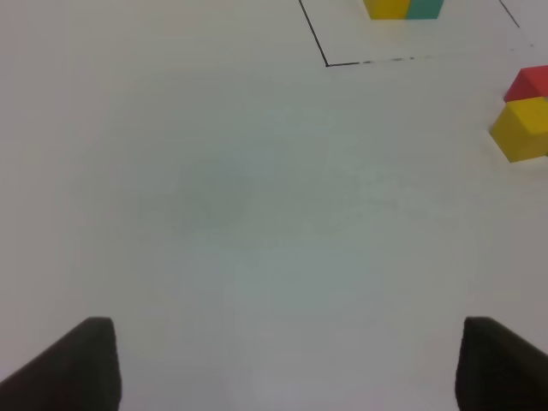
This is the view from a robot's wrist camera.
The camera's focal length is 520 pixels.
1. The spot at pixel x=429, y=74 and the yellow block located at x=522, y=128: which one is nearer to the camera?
the yellow block located at x=522, y=128
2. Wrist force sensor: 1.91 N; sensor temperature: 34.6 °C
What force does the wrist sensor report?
The wrist sensor reports a force of 1.91 N.
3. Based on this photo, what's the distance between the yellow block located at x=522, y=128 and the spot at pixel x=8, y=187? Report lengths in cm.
about 41.2 cm
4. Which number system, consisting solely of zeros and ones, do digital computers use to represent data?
The binary system
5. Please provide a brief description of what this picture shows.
The picture shows a mostly bare, pale surface with a few coloured blocks near the top and right edges, thin black lines at the top, and two dark gripper fingers in the lower corners.
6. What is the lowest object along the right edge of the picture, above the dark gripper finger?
A yellow block
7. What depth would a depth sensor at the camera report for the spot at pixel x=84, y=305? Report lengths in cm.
about 34.9 cm
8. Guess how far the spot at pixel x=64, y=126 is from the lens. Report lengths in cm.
about 43.6 cm
